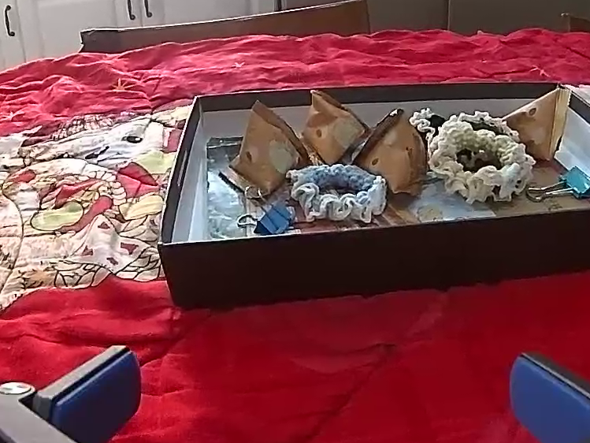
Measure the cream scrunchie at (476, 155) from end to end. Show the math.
Actual span ≈ 6.9 cm
Endpoints: (446, 120), (510, 199)
Apparent span = √((510 − 446)² + (199 − 120)²) = 102 px
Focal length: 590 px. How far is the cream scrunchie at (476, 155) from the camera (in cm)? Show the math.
Distance from the camera = focal length × actual span ÷ apparent span = 590 × 6.9 ÷ 102 = 39.9 cm
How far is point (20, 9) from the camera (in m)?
1.718
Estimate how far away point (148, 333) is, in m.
0.284
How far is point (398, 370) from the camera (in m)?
0.264
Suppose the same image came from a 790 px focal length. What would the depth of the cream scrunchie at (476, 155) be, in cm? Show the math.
Distance from the camera = focal length × actual span ÷ apparent span = 790 × 6.9 ÷ 102 = 53.4 cm
